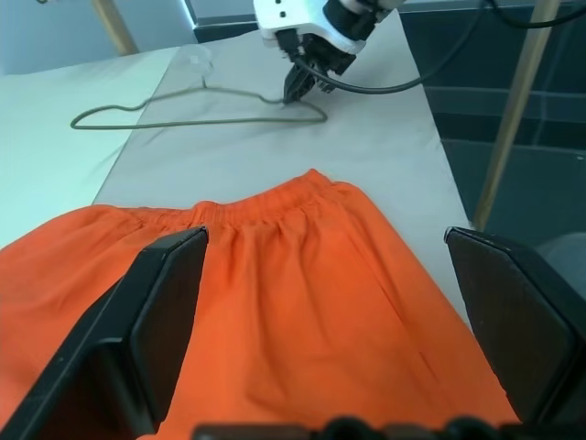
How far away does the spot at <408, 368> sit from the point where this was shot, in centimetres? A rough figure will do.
23 centimetres.
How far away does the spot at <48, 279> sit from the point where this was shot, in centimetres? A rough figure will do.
31 centimetres.
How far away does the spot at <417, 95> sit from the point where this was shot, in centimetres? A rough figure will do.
43 centimetres.
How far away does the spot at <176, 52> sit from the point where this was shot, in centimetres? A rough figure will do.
66 centimetres.
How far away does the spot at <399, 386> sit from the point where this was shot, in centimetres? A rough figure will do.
22 centimetres.
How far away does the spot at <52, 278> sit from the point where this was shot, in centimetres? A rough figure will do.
31 centimetres.
